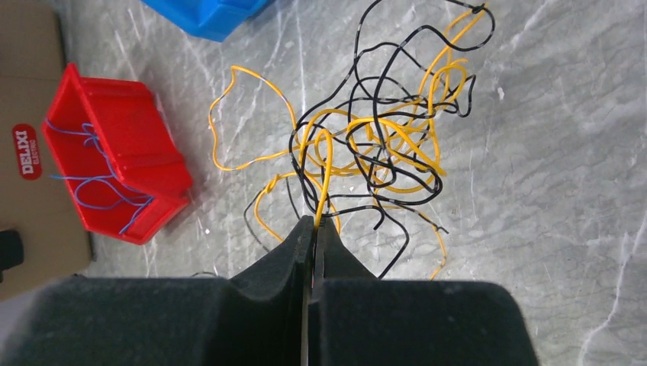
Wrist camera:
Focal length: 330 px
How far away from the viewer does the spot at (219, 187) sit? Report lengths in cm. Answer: 36.5cm
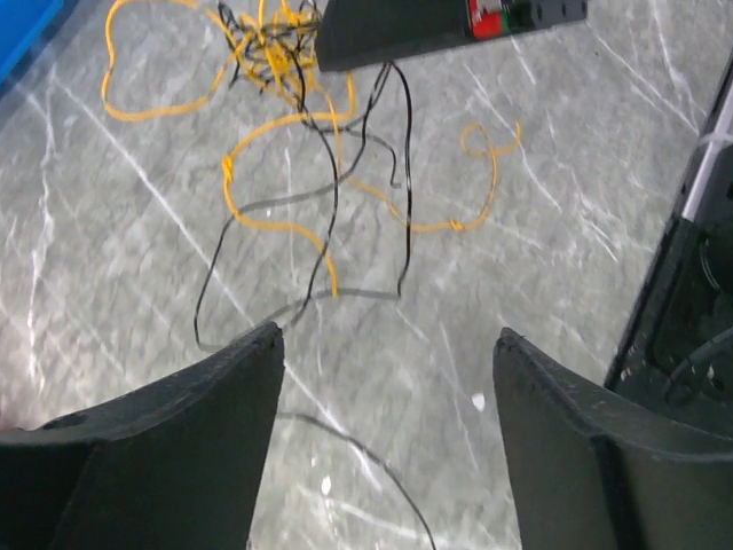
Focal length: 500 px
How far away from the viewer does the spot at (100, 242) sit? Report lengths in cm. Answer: 31.2cm
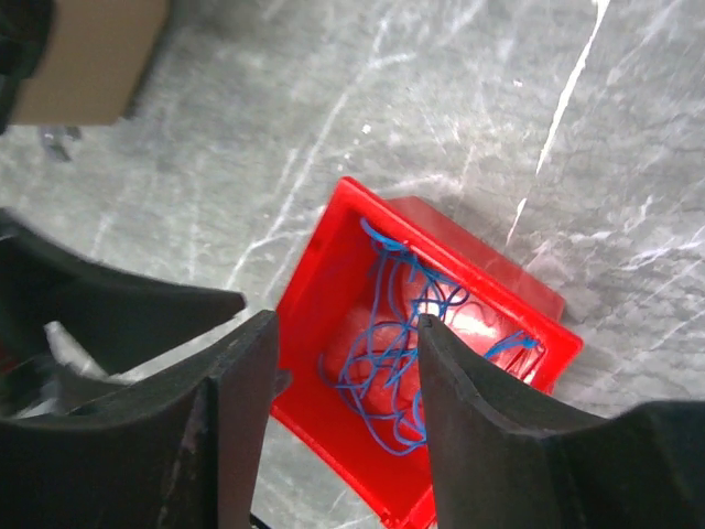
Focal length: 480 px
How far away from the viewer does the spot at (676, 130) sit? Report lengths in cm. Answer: 21.1cm
